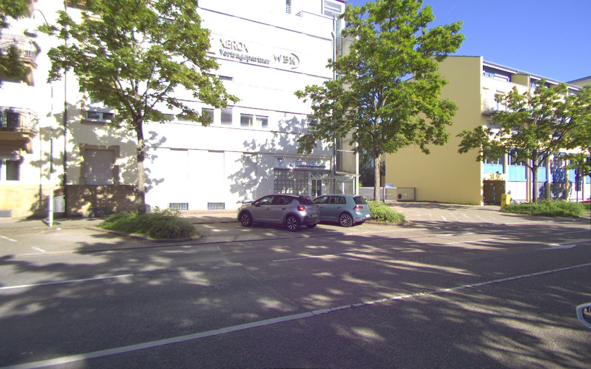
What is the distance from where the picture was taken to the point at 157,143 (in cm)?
1806

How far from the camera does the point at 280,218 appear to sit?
1267cm

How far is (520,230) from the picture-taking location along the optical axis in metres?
12.4

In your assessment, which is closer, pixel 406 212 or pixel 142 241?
pixel 142 241

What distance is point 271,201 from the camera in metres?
12.9

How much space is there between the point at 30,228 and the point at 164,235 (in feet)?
20.3

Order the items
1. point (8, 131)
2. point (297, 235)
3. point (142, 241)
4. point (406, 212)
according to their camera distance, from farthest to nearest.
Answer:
point (406, 212)
point (8, 131)
point (297, 235)
point (142, 241)

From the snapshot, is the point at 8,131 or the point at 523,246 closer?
the point at 523,246

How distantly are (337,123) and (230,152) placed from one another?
24.6ft

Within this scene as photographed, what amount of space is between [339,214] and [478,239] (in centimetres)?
589

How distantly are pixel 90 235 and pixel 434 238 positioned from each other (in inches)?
457

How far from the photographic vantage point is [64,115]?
52.8 feet

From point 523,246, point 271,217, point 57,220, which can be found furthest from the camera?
point 57,220

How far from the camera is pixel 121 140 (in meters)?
17.3

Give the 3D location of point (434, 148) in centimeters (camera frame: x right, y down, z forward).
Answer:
(1594, -430, 3526)

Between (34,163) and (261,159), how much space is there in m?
12.2

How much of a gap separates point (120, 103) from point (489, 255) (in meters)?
15.2

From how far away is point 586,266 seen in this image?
601 cm

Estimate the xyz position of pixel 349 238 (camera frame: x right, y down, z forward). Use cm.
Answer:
(175, 168, 1025)

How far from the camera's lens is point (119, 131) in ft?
56.5

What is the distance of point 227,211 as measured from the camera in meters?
19.0

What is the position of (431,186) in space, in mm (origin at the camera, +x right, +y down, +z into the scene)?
(15737, -30, 35704)

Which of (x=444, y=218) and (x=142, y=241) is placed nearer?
(x=142, y=241)
